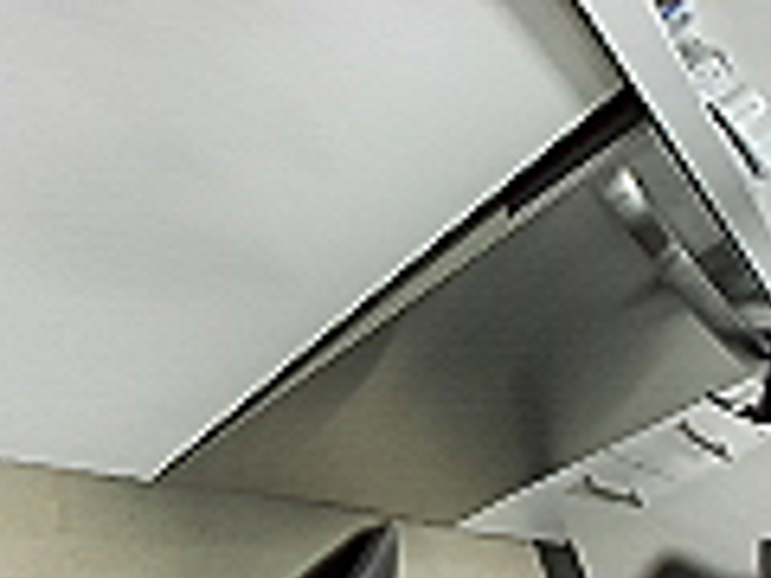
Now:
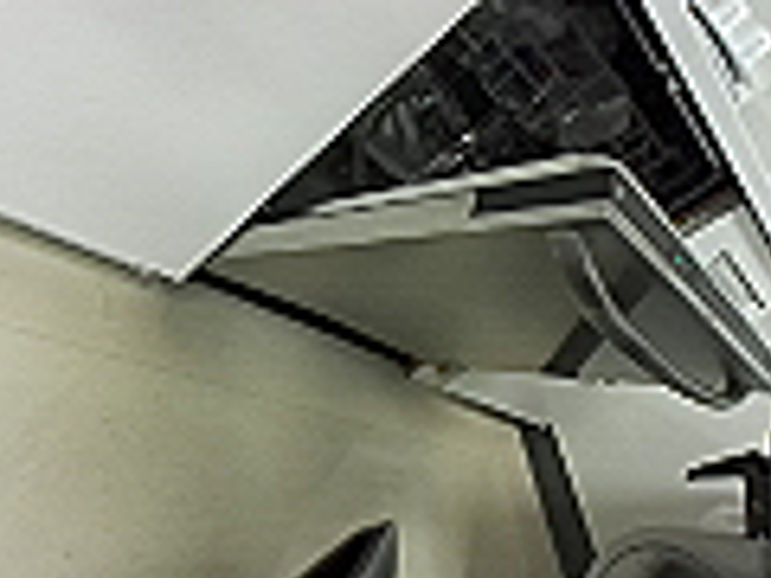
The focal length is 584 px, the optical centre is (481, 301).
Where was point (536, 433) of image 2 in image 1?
[555, 551]
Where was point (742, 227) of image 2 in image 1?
out of view
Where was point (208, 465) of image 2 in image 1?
out of view
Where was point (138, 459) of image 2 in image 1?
out of view
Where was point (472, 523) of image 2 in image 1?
out of view
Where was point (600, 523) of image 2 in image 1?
out of view
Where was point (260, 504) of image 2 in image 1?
out of view
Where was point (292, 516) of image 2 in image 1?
out of view
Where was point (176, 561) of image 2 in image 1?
out of view
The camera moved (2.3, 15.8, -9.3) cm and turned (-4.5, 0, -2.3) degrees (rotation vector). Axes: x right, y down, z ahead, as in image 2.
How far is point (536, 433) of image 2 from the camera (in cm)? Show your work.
Same point in image 1: (555, 551)
Lens distortion: small
With the camera's turn undone = (555, 551) rotated by (4.5, 0, 2.3) degrees = (544, 501)
Parallax in y = 501 − 433 = 68 px
Pixels from centre = 501 − 301 = 200 px
Depth = (focal length × move down − pixels from centre × move ahead) / parallax = (584 × 15.8 − 200 × (-9.3)) / 68 = (9227.2 − (-1860)) / 68 = 11087.2 / 68 = 163.0 cm
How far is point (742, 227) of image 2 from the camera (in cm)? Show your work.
Same point in image 1: out of view, so can't triangulate
Depth by eye ≈ 104.5 cm
